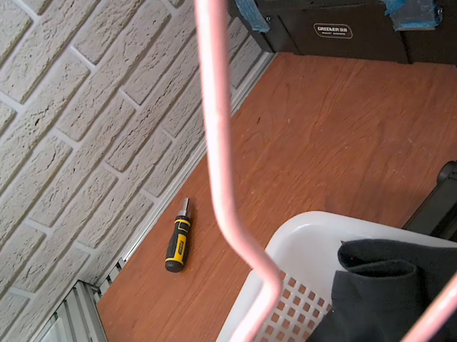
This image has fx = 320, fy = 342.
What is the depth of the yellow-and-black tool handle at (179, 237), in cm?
50.1
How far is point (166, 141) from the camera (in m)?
0.633
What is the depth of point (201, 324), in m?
0.414
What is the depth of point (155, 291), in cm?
49.7
